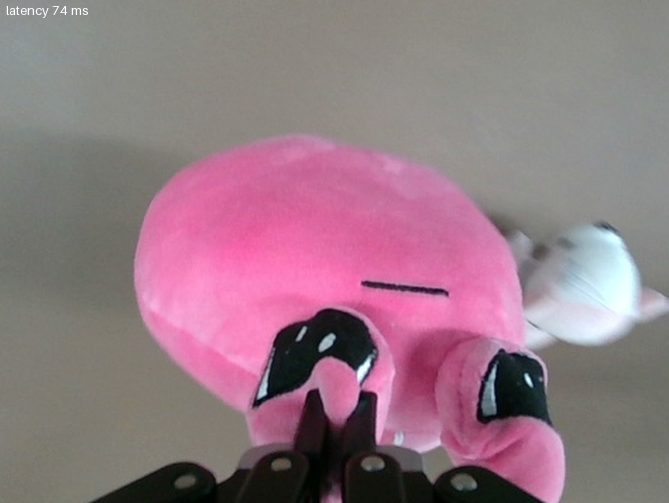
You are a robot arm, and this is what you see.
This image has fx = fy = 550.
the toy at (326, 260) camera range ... 20cm
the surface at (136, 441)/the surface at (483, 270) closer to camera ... The surface at (483, 270)
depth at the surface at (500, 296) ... 20cm
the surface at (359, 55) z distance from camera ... 54cm
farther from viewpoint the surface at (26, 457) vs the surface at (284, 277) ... The surface at (26, 457)
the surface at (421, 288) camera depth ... 20cm
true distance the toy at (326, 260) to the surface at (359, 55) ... 39cm
